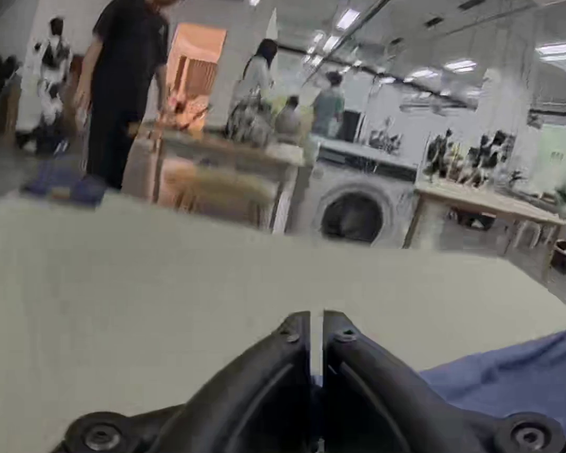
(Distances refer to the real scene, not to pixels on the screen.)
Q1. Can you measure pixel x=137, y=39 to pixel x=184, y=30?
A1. I'd say 531.6 cm.

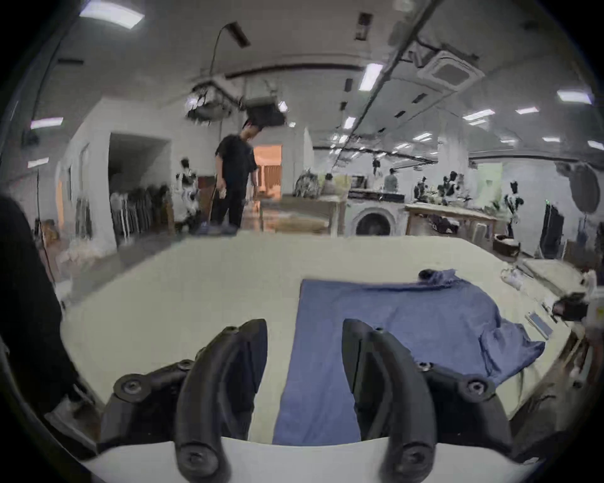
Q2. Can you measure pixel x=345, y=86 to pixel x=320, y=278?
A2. I'd say 843.9 cm.

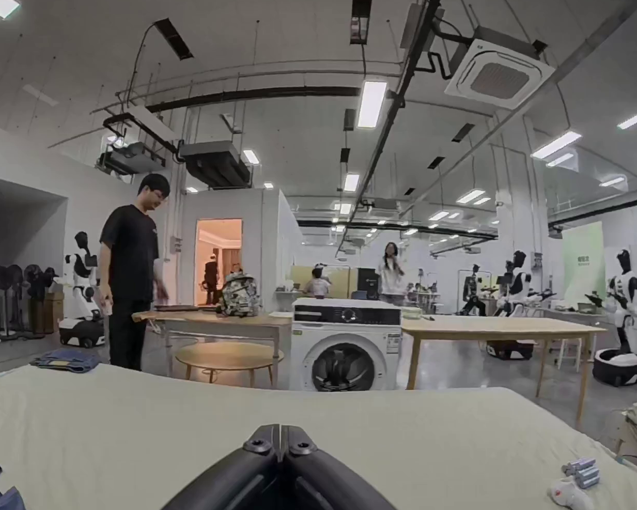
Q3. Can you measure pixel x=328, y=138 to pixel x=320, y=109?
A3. I'd say 145.8 cm.

